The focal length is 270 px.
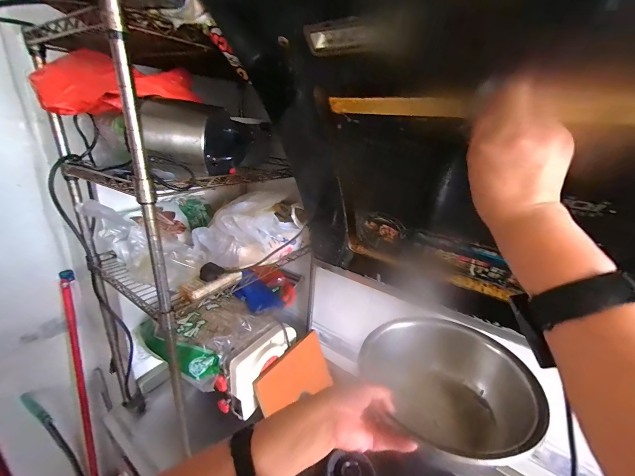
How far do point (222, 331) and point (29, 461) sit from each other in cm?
94.0

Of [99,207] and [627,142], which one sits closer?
[627,142]

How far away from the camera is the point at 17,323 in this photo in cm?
108.2

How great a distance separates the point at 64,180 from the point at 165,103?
10.17 inches

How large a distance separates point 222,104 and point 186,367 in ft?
2.244

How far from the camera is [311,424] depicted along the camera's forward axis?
12.74 inches

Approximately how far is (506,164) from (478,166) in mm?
22

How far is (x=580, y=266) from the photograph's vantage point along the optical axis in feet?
0.686

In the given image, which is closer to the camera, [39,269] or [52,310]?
[39,269]

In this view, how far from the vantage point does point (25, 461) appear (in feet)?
3.066

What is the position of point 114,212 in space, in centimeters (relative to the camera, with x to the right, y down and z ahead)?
(-45.1, -5.7, 60.8)

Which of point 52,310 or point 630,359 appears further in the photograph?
point 52,310

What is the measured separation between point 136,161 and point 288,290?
1.956 ft

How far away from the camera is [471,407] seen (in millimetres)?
441

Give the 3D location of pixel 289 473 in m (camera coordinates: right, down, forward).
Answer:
(-0.031, 0.260, 0.302)

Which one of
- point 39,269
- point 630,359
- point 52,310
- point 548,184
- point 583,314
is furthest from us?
point 52,310

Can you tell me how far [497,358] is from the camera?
17.67 inches

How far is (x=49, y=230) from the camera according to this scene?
0.827m

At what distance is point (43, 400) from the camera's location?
36.31 inches

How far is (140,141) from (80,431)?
1204 mm

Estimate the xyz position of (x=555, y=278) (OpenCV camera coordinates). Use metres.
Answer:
(0.192, 0.033, 0.220)

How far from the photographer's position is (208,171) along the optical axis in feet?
1.506

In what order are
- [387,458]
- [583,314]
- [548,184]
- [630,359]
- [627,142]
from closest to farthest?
[630,359], [583,314], [548,184], [627,142], [387,458]
